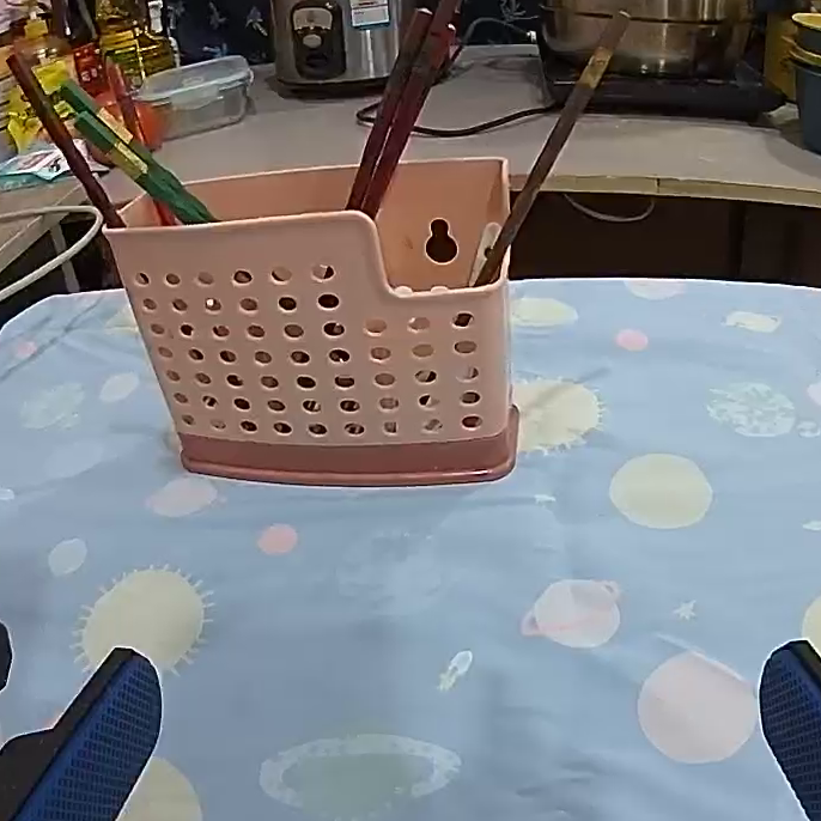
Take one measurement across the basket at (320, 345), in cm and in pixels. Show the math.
Physical size ≈ 15.9 cm
Edges: (305, 169), (317, 483)
Size in pixels = √((317 − 305)² + (483 − 169)²) = 314 px
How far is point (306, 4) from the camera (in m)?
0.793
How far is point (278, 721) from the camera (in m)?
0.273
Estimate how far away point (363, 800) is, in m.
0.245
